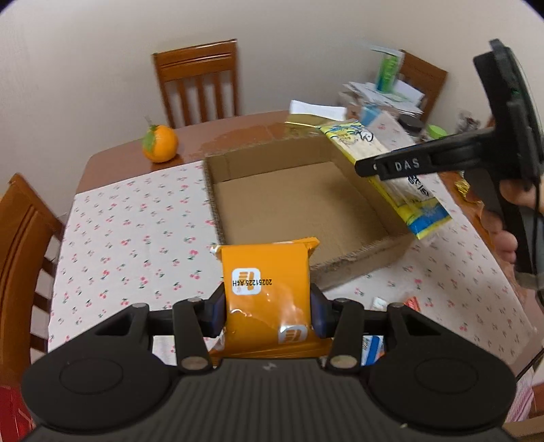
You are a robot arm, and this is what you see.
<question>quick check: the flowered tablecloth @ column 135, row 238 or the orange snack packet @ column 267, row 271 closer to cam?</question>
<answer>That would be the orange snack packet.</answer>
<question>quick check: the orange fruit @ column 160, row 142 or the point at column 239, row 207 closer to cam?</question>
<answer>That would be the point at column 239, row 207.</answer>
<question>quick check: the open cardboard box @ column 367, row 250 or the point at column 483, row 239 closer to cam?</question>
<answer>That would be the open cardboard box @ column 367, row 250.</answer>
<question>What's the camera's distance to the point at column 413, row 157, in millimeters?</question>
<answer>It's 150 millimeters away.</answer>
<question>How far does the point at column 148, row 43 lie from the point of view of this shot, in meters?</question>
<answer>Close to 0.816 meters.</answer>
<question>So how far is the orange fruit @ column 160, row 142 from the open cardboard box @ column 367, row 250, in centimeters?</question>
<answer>Roughly 42.8 centimeters.</answer>
